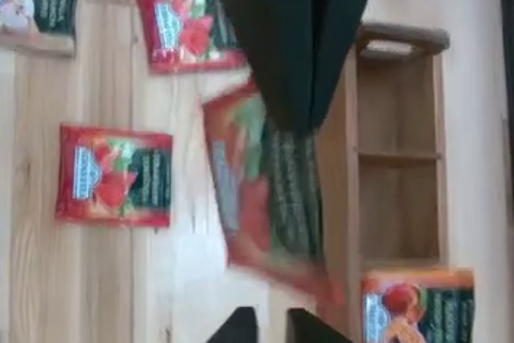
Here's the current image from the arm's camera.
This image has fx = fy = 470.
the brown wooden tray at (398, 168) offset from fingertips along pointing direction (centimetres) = 27
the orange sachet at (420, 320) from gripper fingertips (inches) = 9
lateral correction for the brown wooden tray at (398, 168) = right
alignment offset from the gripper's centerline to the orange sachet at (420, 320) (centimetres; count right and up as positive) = 11, -10
